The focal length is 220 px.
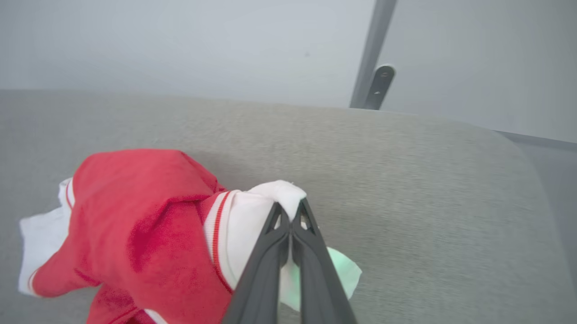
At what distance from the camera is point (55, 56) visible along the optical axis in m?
0.471

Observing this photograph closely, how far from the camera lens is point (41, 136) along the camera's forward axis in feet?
0.992

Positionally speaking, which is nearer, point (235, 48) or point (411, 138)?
point (411, 138)

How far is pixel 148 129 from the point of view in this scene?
0.302 m

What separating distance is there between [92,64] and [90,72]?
0.031 meters

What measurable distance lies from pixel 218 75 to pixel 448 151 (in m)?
0.460

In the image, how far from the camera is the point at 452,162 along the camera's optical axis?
0.274 m

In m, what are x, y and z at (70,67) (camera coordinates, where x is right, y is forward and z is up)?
(-0.506, 0.495, 0.217)

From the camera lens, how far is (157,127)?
1.000 feet

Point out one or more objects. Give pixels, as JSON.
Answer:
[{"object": "white sleeve", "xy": [270, 203]}]

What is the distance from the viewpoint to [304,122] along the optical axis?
30.6 centimetres

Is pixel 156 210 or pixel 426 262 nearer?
pixel 156 210

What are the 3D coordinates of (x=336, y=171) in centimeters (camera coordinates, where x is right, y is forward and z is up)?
(5.9, 26.7, -1.3)

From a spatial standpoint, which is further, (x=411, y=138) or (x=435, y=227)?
(x=411, y=138)

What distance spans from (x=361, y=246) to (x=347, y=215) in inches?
1.30

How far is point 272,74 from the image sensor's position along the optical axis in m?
0.492

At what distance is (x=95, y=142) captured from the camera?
0.292 meters

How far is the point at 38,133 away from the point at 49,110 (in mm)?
51
